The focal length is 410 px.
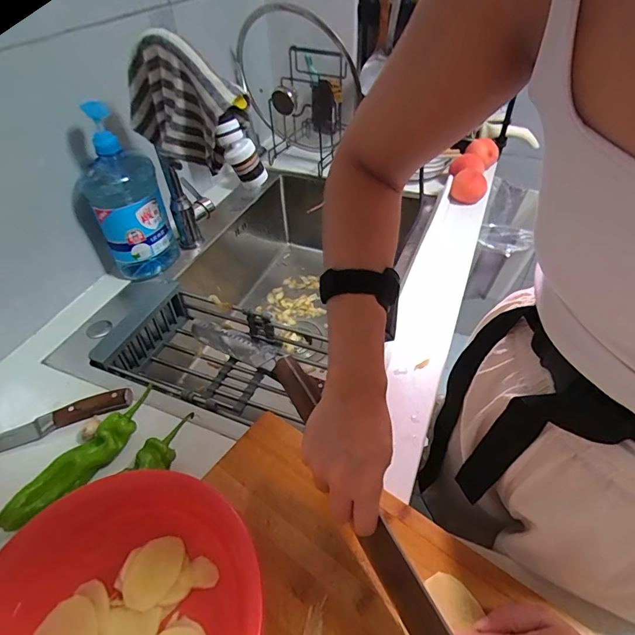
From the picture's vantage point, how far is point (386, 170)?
0.346 meters

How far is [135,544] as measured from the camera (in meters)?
0.394

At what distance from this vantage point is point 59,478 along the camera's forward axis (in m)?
0.443

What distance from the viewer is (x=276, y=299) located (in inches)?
38.23

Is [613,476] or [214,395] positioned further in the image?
[214,395]

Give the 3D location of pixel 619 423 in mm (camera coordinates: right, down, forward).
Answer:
(208, 73, 284)

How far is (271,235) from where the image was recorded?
104.2 centimetres

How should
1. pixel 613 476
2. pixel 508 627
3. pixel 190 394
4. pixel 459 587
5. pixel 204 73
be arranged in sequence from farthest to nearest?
pixel 190 394, pixel 204 73, pixel 459 587, pixel 508 627, pixel 613 476

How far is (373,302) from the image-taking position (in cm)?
36.1

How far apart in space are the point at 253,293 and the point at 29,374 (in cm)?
48.6

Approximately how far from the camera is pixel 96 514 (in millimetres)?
386

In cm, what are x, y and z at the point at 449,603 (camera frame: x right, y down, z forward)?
(11.7, 25.3, 36.4)

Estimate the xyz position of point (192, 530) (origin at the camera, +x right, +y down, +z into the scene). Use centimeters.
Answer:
(-11.7, 20.0, 38.7)

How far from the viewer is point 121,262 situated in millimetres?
699

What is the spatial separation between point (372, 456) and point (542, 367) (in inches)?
6.33

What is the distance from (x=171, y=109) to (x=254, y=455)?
0.459 meters

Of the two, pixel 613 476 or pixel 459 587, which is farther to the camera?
pixel 459 587

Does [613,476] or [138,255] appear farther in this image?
[138,255]

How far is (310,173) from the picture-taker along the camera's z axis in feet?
3.323

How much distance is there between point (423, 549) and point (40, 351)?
57.6 cm

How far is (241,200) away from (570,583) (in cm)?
82.7

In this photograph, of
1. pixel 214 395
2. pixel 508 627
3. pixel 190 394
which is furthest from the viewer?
pixel 214 395

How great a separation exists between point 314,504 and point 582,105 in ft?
1.323
